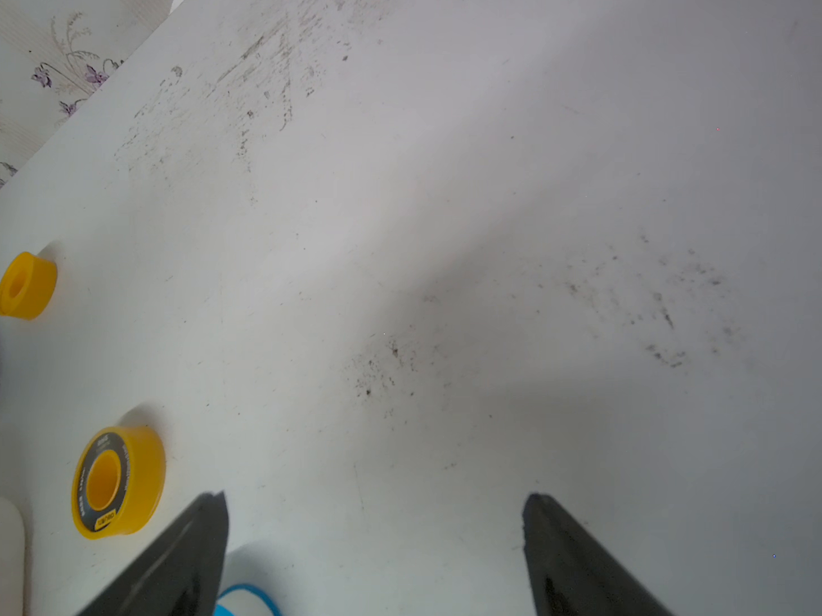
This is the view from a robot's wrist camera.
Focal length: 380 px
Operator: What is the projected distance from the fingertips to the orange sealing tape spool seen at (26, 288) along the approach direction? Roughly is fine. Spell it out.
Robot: twenty-three centimetres
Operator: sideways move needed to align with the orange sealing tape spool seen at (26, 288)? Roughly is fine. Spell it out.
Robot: left: twenty-nine centimetres
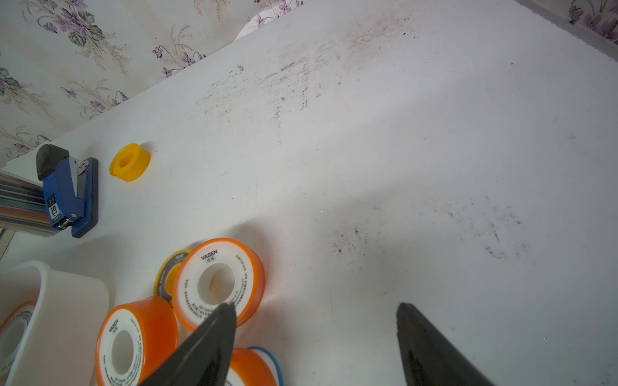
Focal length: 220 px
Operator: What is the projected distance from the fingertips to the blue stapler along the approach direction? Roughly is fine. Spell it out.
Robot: twenty-four centimetres
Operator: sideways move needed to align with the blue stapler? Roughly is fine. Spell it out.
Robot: left: thirty-seven centimetres
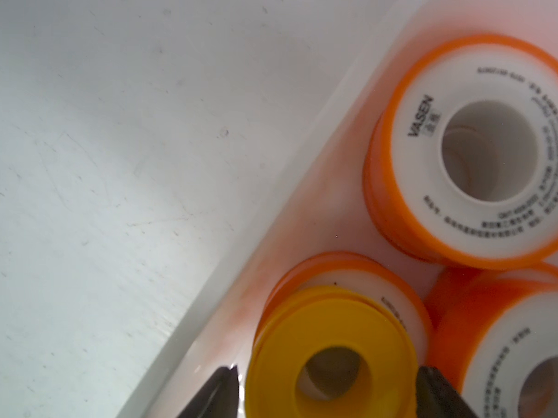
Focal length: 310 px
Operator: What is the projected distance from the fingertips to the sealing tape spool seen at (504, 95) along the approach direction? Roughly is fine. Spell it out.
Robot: four centimetres
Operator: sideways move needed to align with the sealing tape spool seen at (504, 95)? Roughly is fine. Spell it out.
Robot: right: six centimetres
